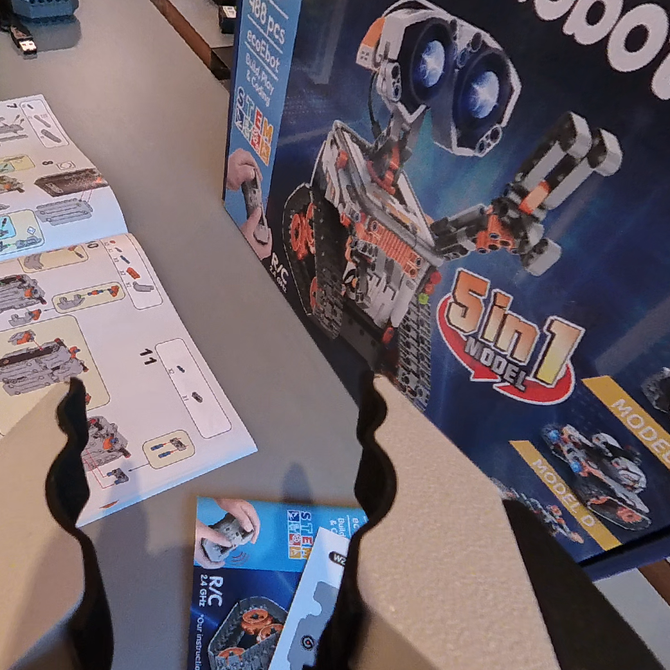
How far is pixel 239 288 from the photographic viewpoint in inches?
13.77

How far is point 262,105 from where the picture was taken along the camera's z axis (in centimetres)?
31.3

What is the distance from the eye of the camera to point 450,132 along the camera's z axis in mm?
210

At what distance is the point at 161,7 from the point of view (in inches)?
22.91

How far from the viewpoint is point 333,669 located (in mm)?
210

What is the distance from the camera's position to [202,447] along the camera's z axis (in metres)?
0.263

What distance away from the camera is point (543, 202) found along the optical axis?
0.611 feet

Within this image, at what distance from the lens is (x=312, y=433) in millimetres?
292

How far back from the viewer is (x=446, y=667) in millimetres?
62
